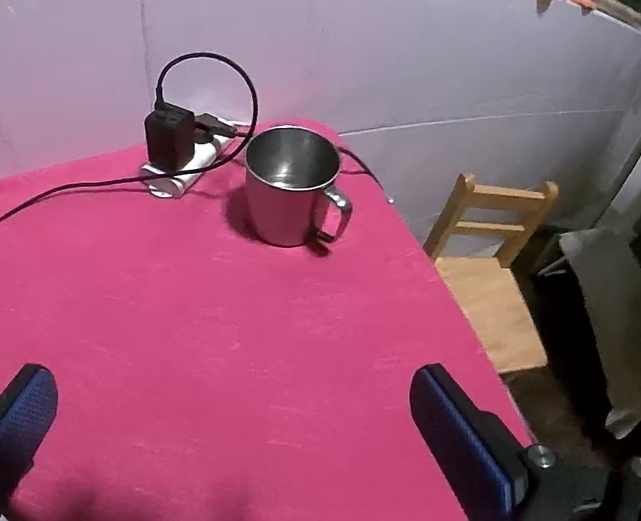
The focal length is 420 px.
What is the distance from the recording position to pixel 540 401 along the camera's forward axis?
1.087 meters

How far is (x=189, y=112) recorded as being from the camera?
1.302 feet

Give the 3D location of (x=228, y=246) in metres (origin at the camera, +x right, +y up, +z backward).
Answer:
(-0.094, 0.015, -0.422)

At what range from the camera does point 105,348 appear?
33.7 centimetres

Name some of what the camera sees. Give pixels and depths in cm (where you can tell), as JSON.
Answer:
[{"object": "tiled wall", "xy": [238, 40], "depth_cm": 44.6}, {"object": "wooden chair", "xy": [491, 252]}]

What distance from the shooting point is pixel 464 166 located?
2.868 feet

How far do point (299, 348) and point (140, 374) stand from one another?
0.143 metres

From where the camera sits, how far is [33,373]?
8.7cm

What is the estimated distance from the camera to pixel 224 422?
0.325 metres

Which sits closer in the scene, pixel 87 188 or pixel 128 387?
pixel 128 387

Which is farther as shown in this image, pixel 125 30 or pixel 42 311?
pixel 125 30

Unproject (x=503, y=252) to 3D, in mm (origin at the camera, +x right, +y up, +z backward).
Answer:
(433, 13, -924)

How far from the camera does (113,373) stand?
0.327m

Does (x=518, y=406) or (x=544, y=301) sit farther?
(x=544, y=301)

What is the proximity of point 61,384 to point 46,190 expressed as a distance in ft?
0.809

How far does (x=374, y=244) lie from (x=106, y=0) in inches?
15.23

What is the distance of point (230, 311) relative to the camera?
15.05 inches

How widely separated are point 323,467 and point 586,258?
110.6cm
